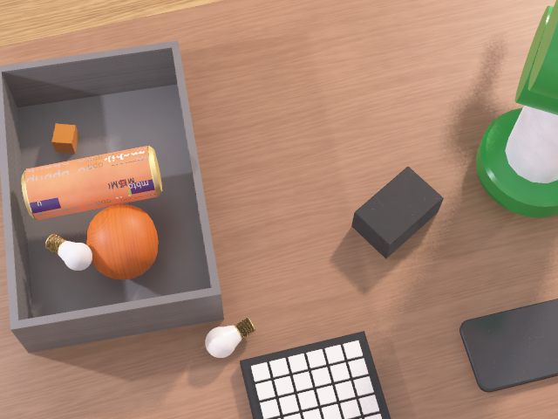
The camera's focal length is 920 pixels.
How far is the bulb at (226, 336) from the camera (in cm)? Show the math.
Physical span ≈ 5.2 cm
Edge pixels: (209, 352), (247, 317)
Apparent span = √((247 − 209)² + (352 − 317)²) = 52 px
Distance from the camera = focal length × physical span ÷ apparent span = 920 × 5.2 ÷ 52 = 92.0 cm
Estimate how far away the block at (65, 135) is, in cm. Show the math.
Physical span ≈ 3.0 cm
Edge pixels: (64, 152), (66, 125)
Apparent span = √((66 − 64)² + (152 − 125)²) = 27 px
Distance from the camera = focal length × physical span ÷ apparent span = 920 × 3.0 ÷ 27 = 102.2 cm
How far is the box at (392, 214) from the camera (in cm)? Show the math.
Physical span ≈ 8.8 cm
Edge pixels: (365, 239), (427, 184)
Apparent span = √((427 − 365)² + (239 − 184)²) = 83 px
Distance from the camera = focal length × physical span ÷ apparent span = 920 × 8.8 ÷ 83 = 97.5 cm
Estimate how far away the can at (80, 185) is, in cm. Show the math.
Physical span ≈ 13.6 cm
Edge pixels: (24, 196), (159, 170)
Apparent span = √((159 − 24)² + (196 − 170)²) = 137 px
Distance from the camera = focal length × physical span ÷ apparent span = 920 × 13.6 ÷ 137 = 91.3 cm
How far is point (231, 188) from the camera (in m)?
1.018
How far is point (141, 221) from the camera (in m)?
0.921
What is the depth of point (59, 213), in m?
0.931
